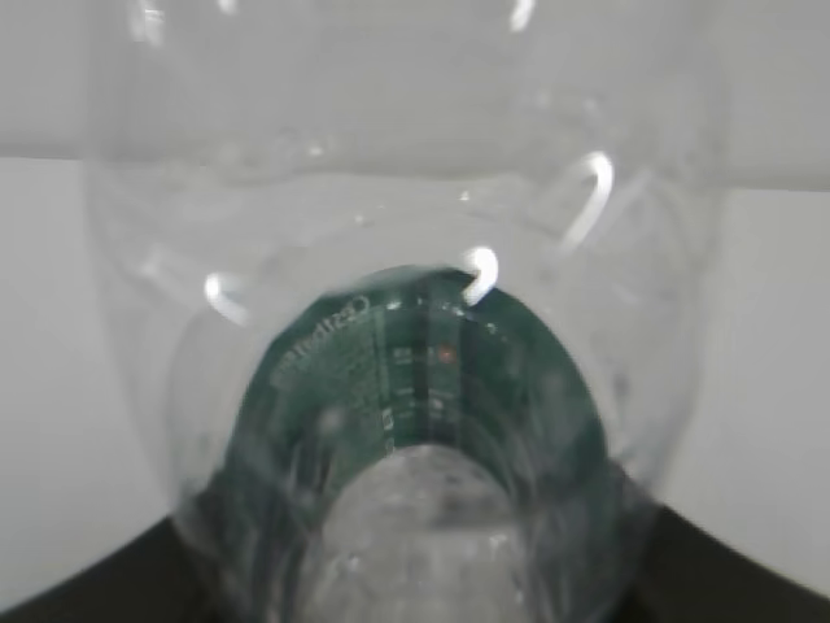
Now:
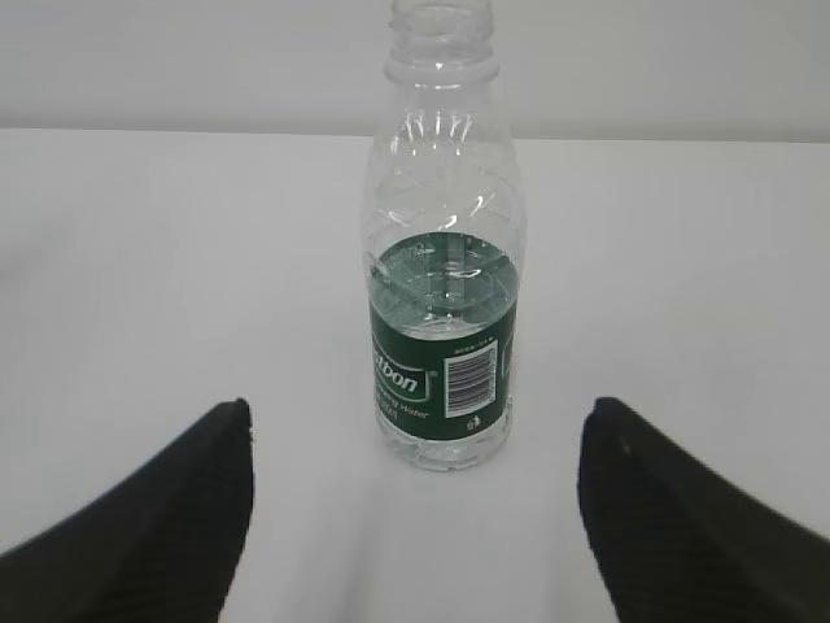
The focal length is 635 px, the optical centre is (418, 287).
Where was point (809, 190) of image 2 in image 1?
out of view
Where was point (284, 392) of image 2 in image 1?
out of view
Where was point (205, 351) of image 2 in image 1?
out of view
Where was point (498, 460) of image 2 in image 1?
out of view
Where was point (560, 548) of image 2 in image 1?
out of view
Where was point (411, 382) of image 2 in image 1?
out of view
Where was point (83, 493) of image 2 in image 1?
out of view
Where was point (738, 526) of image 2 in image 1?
on the gripper
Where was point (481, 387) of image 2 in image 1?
out of view
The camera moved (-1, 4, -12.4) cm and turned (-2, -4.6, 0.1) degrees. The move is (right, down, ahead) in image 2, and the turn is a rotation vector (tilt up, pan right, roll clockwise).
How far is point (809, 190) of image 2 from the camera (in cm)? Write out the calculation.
Match in image 1: out of view, so can't triangulate
Depth by eye ≈ 41.9 cm
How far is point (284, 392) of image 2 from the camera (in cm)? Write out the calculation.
Match in image 1: out of view, so can't triangulate
Depth by eye ≈ 29.2 cm
